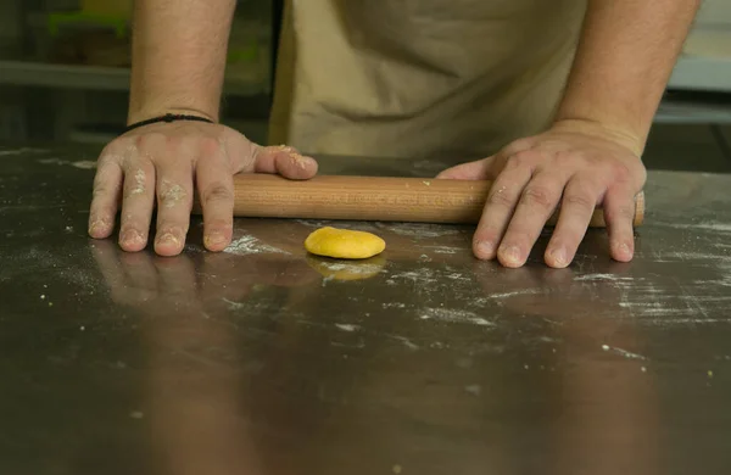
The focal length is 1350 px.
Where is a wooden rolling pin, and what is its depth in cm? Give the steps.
Pixel: (373, 200)
Edge pixels: (197, 207), (643, 211)
Apparent size = sqrt((643 - 197)^2 + (211 - 207)^2) = 446 px
Real size ≈ 32.4 cm
Distance from the camera = focal length * real size / apparent size = 1350 * 32.4 / 446 = 98.1 cm
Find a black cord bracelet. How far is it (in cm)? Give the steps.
Pixel: (167, 119)
Edge pixels: (127, 126), (212, 121)
Apparent size = sqrt((212 - 127)^2 + (126 - 121)^2) = 85 px
Real size ≈ 6.6 cm
Distance from the camera = focal length * real size / apparent size = 1350 * 6.6 / 85 = 104.8 cm
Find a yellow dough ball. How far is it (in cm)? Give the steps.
Pixel: (344, 244)
Edge pixels: (305, 241), (385, 246)
Apparent size = sqrt((385 - 305)^2 + (246 - 241)^2) = 80 px
Real size ≈ 5.4 cm
Distance from the camera = focal length * real size / apparent size = 1350 * 5.4 / 80 = 91.1 cm
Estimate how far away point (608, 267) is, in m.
0.913
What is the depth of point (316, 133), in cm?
131.4
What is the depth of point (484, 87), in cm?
126.7
